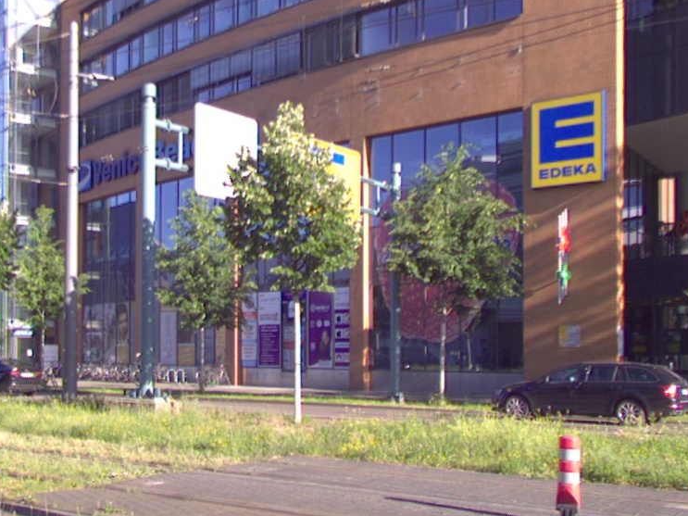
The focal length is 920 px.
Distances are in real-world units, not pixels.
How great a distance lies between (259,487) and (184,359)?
119ft

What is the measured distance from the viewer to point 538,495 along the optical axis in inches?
439

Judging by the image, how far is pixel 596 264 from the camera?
33.8 metres

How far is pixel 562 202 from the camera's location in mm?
34684

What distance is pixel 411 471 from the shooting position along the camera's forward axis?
1297 cm

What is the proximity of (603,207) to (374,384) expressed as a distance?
11.4 metres

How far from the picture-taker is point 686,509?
34.0ft

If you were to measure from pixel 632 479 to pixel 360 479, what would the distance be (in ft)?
11.1

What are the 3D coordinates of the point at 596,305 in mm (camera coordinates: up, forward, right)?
(-1661, 33741, 8570)

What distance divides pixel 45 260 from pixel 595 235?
23.1 m

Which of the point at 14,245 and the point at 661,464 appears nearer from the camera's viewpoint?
the point at 661,464

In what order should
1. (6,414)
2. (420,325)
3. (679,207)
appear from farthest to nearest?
(679,207) → (420,325) → (6,414)

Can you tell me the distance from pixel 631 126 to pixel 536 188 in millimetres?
5009

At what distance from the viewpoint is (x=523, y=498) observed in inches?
421

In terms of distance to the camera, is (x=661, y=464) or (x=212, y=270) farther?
(x=212, y=270)

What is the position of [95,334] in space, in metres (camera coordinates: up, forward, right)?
(-4.35, 52.99, -14.65)

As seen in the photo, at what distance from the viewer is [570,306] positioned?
1345 inches

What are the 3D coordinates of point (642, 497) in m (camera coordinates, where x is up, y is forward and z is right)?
(-2.72, 11.23, 3.40)

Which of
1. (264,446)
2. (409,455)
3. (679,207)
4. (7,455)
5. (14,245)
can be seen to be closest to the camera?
(7,455)

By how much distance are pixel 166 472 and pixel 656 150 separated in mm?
33628

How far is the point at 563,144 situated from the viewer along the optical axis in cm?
3454

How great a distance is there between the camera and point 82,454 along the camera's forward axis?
46.1 feet

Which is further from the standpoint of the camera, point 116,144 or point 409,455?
point 116,144
